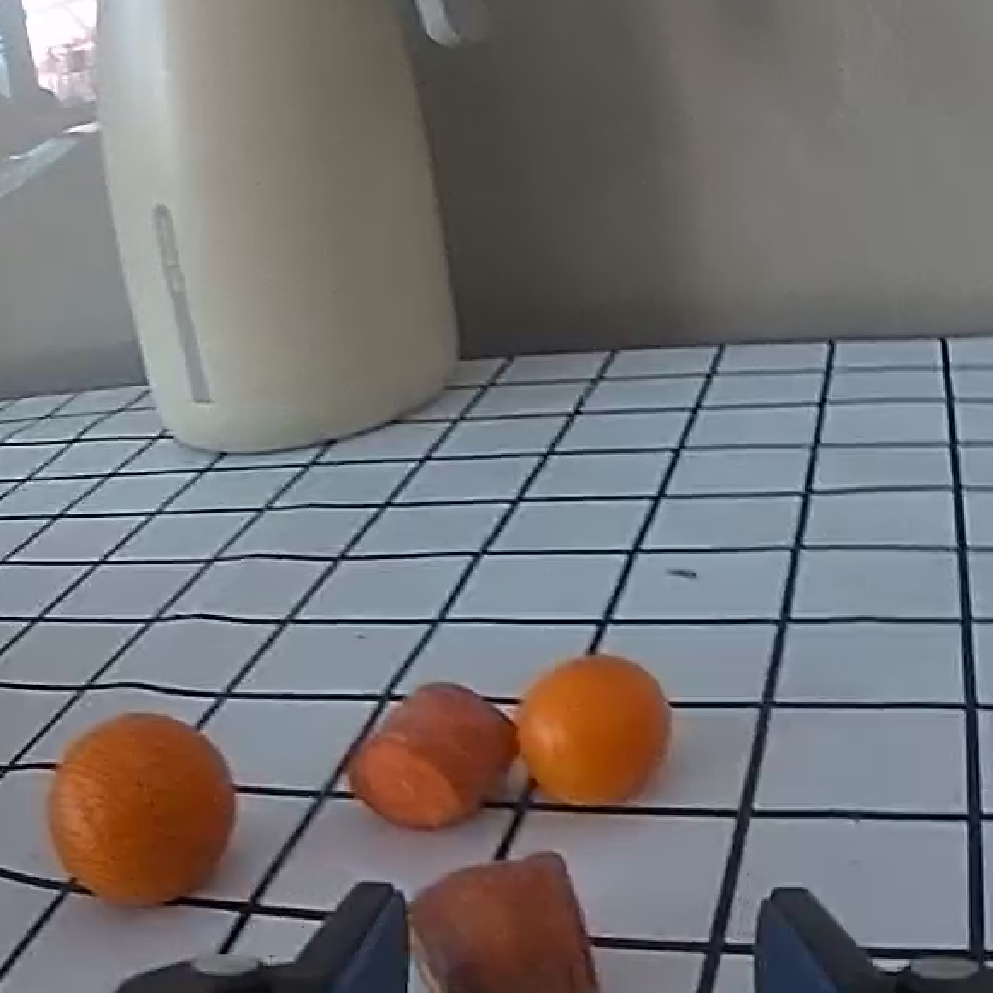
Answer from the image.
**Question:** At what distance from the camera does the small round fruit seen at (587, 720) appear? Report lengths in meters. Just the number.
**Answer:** 0.258

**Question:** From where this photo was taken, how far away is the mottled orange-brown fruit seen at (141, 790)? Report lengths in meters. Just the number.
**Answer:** 0.240

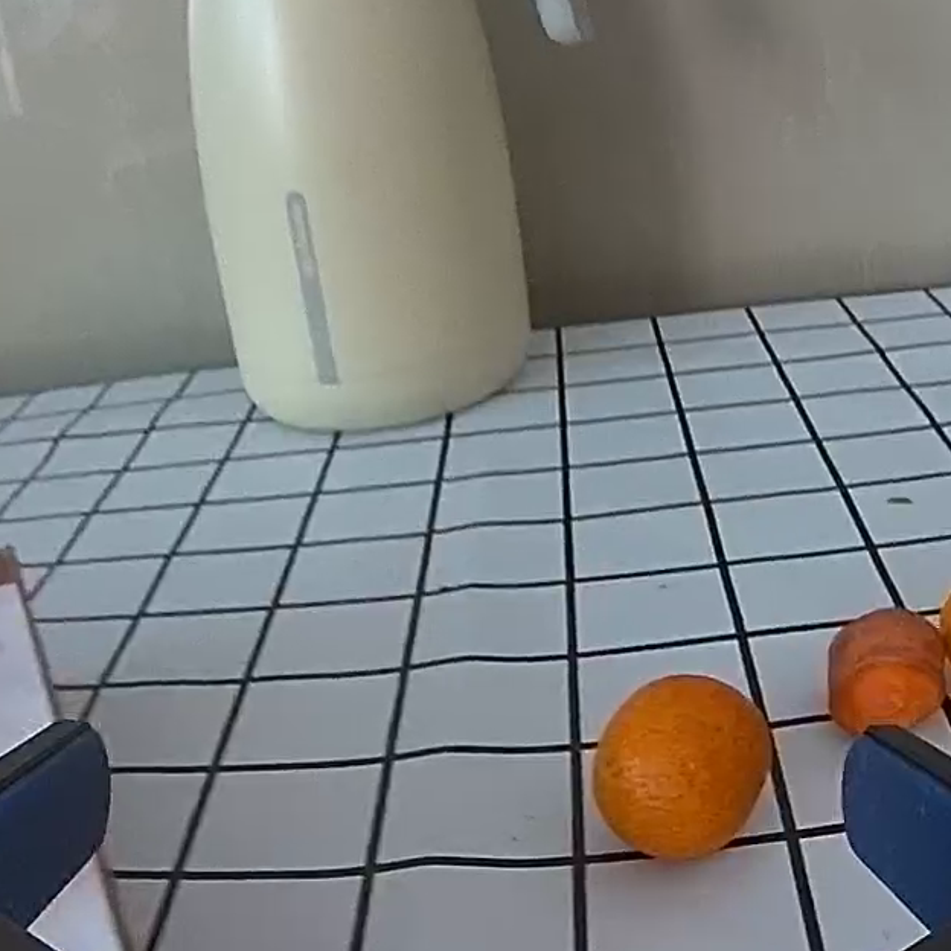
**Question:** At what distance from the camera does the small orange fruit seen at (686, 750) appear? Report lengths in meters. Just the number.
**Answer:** 0.223

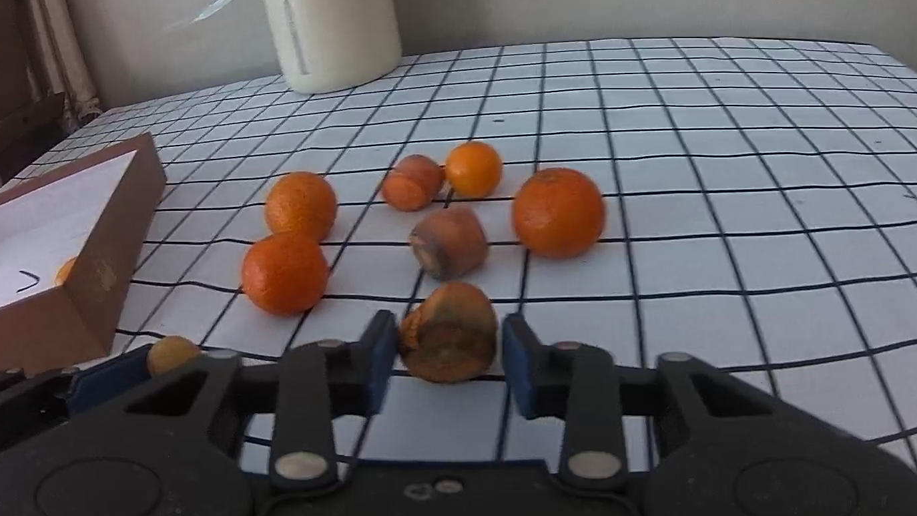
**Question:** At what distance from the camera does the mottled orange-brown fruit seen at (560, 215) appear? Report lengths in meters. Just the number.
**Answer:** 0.207

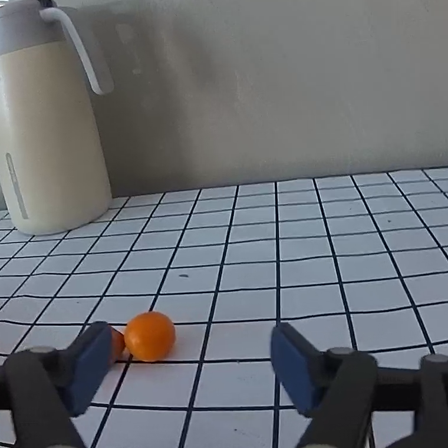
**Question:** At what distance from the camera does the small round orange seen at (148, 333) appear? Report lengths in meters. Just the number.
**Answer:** 0.263

